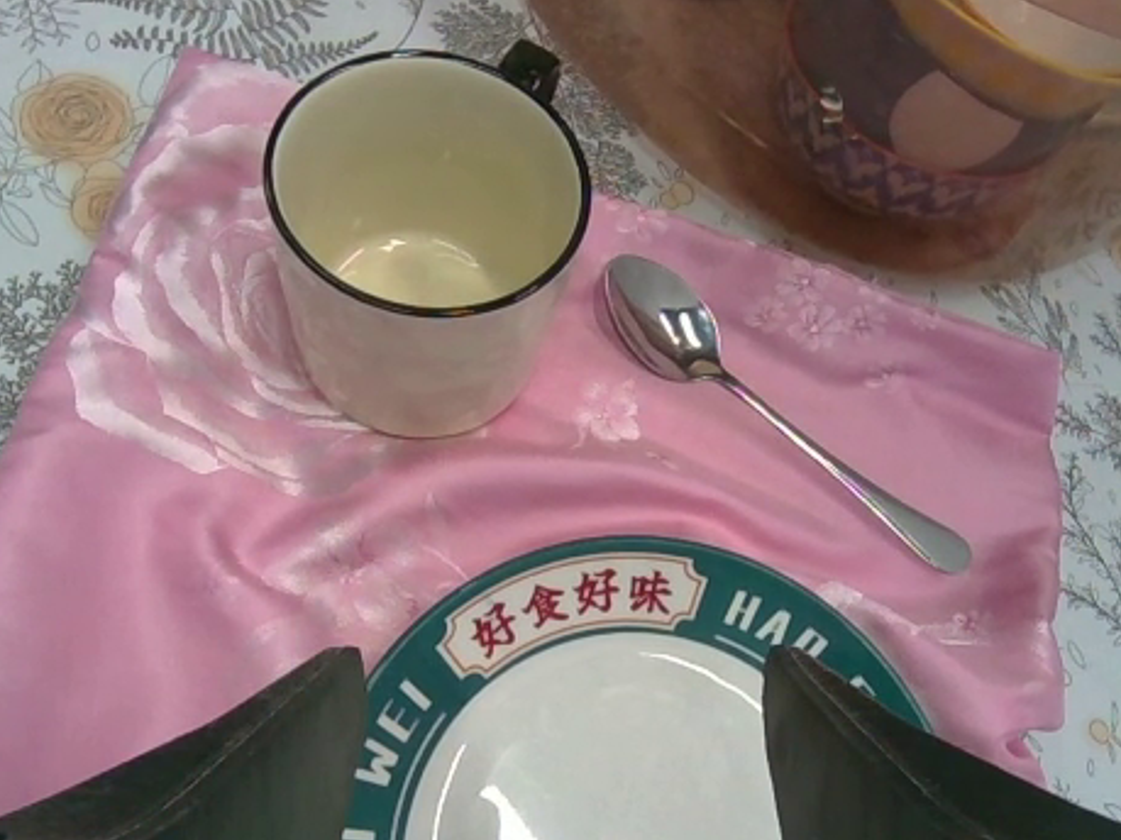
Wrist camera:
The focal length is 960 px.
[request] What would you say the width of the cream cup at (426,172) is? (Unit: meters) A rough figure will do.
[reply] Best guess: 0.08 m.
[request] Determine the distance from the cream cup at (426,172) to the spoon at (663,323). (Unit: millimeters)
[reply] Just about 96 mm.
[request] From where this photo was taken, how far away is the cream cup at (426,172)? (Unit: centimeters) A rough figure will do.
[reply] I'd estimate 31 cm.
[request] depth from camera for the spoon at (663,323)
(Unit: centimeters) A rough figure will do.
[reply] 34 cm from the camera.
